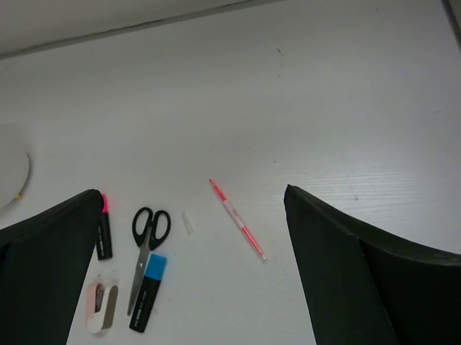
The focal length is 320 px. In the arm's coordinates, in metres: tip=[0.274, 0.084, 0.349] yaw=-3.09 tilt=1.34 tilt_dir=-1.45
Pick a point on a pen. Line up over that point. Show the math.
Pen: pixel (237, 219)
Spot straight below the gripper: (268, 269)
Error right in the picture ≈ -0.038 m
Error up in the picture ≈ 0.070 m
Picture right, in the arm's axes = (cos(yaw), sin(yaw)) = (cos(-3.09), sin(-3.09)) = (-0.999, -0.052)
Picture up, in the arm's axes = (-sin(yaw), cos(yaw)) = (0.052, -0.999)
Move = error right * picture right + error up * picture up = -0.038 * (-0.999, -0.052) + 0.070 * (0.052, -0.999) = (0.042, -0.068) m
Target = tip + move = (0.274, 0.084) + (0.042, -0.068) = (0.316, 0.016) m
Length of the move = sqrt(0.042^2 + (-0.068)^2) = 0.080 m
Lined up already (within 0.02 m)? 0.080 >= 0.02, so no
